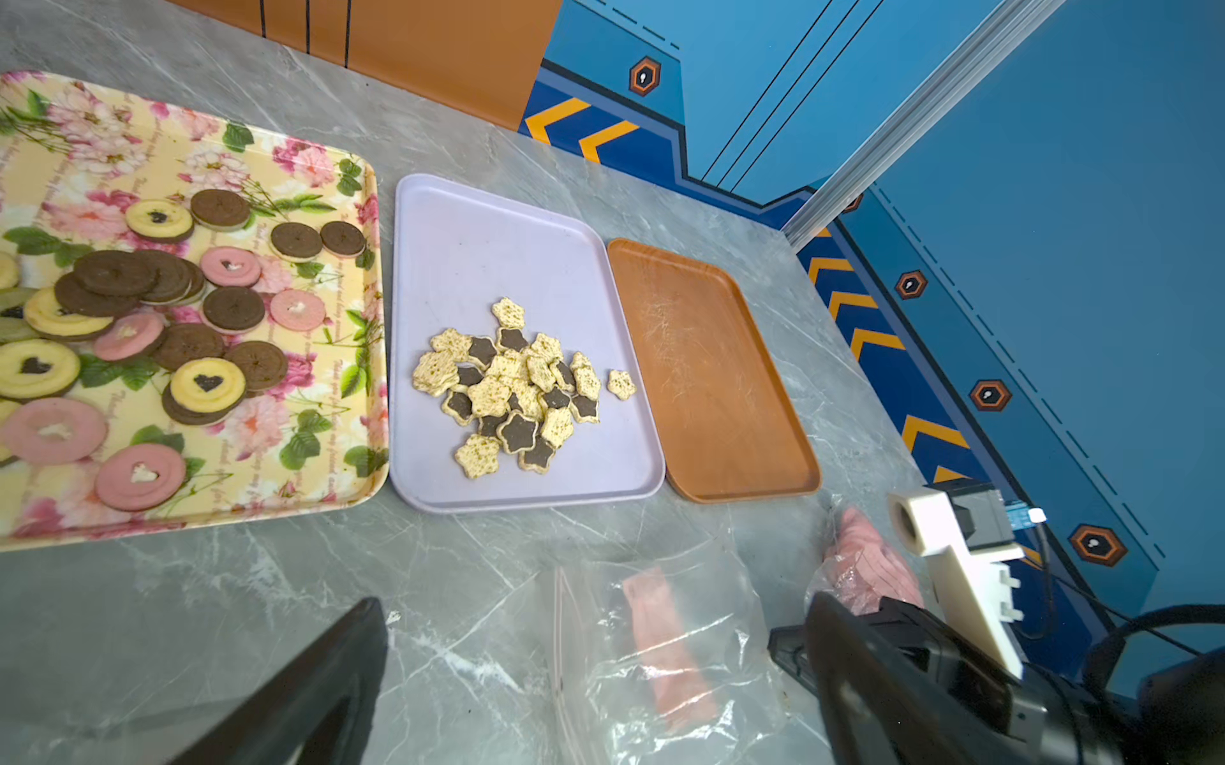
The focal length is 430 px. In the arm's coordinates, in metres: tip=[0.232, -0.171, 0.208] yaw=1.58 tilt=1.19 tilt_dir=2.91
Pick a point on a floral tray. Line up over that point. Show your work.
Floral tray: at (96, 147)
Spot straight below the gripper: (417, 682)
Error right in the picture ≈ -0.274 m
Error up in the picture ≈ 0.269 m
Picture right, in the arm's axes = (cos(yaw), sin(yaw)) = (cos(1.58), sin(1.58)) = (-0.009, 1.000)
Picture up, in the arm's axes = (-sin(yaw), cos(yaw)) = (-1.000, -0.009)
Move = error right × picture right + error up × picture up = -0.274 × (-0.009, 1.000) + 0.269 × (-1.000, -0.009) = (-0.267, -0.276) m
Target = tip + move = (0.232, -0.171) + (-0.267, -0.276) = (-0.035, -0.447) m
Distance to move = √((-0.267)² + (-0.276)²) = 0.384 m
Already lined up (within 0.02 m)? 0.384 ≥ 0.02, so no
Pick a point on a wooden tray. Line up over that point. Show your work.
Wooden tray: at (737, 452)
Spot straight below the gripper: (417, 682)
Error right in the picture ≈ 0.270 m
Error up in the picture ≈ 0.193 m
Picture right, in the arm's axes = (cos(yaw), sin(yaw)) = (cos(1.58), sin(1.58)) = (-0.009, 1.000)
Picture up, in the arm's axes = (-sin(yaw), cos(yaw)) = (-1.000, -0.009)
Move = error right × picture right + error up × picture up = 0.270 × (-0.009, 1.000) + 0.193 × (-1.000, -0.009) = (-0.195, 0.268) m
Target = tip + move = (0.232, -0.171) + (-0.195, 0.268) = (0.037, 0.097) m
Distance to move = √((-0.195)² + 0.268²) = 0.331 m
Already lined up (within 0.02 m)? 0.331 ≥ 0.02, so no
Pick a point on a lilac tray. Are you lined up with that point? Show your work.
Lilac tray: at (482, 248)
Spot straight below the gripper: (417, 682)
Error right in the picture ≈ -0.021 m (measured in the arm's xy plane; from this camera angle, the point appears right of the landing spot)
Error up in the picture ≈ 0.326 m
Picture right, in the arm's axes = (cos(yaw), sin(yaw)) = (cos(1.58), sin(1.58)) = (-0.009, 1.000)
Picture up, in the arm's axes = (-sin(yaw), cos(yaw)) = (-1.000, -0.009)
Move = error right × picture right + error up × picture up = -0.021 × (-0.009, 1.000) + 0.326 × (-1.000, -0.009) = (-0.326, -0.024) m
Target = tip + move = (0.232, -0.171) + (-0.326, -0.024) = (-0.094, -0.195) m
Distance to move = √((-0.326)² + (-0.024)²) = 0.327 m
Lined up (within 0.02 m)? 0.327 ≥ 0.02, so no
